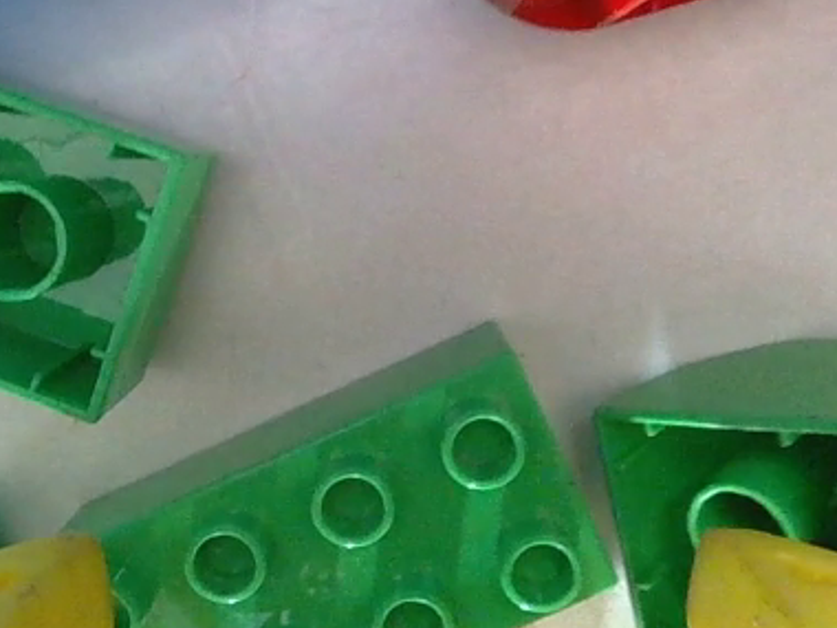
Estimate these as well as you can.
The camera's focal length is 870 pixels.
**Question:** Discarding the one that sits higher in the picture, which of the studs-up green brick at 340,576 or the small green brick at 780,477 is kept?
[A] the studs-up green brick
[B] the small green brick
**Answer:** A

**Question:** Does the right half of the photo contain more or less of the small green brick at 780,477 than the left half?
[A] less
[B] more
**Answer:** B

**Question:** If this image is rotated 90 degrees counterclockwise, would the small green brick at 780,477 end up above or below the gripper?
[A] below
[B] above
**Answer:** B

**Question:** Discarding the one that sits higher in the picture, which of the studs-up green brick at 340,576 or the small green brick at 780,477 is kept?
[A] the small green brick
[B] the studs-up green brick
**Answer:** B

